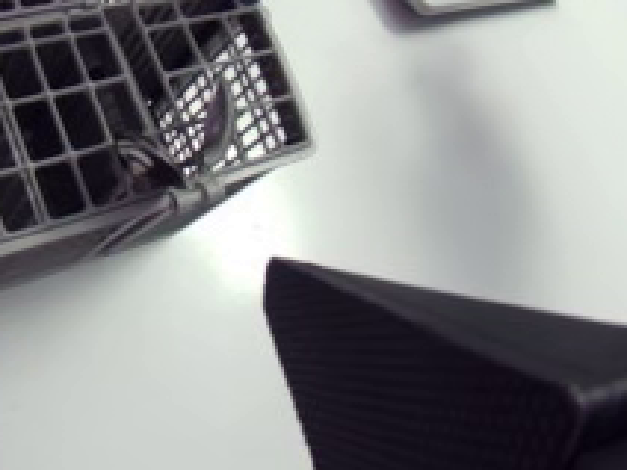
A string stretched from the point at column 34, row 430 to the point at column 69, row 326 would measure 2.1 inches.
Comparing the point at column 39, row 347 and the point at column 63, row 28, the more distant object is the point at column 39, row 347.
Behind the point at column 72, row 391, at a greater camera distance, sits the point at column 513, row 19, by 11.8 inches.
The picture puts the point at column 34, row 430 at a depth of 11.0 inches.
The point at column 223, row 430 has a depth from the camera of 13.0 inches.
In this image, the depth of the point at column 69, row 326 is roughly 11.8 inches.
